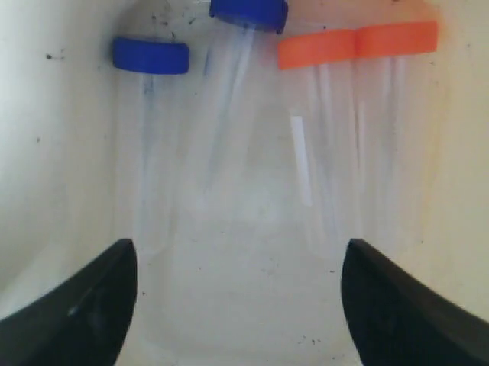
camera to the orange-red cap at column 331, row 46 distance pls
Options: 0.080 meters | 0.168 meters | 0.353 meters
0.168 meters
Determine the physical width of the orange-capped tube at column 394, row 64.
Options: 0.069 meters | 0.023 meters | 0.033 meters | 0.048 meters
0.033 meters
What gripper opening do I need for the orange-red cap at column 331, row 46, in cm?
1.3 centimeters
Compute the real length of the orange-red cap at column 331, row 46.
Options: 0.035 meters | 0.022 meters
0.035 meters
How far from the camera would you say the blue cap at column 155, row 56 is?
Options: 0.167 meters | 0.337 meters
0.167 meters
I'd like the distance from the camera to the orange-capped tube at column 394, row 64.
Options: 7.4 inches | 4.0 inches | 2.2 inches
7.4 inches
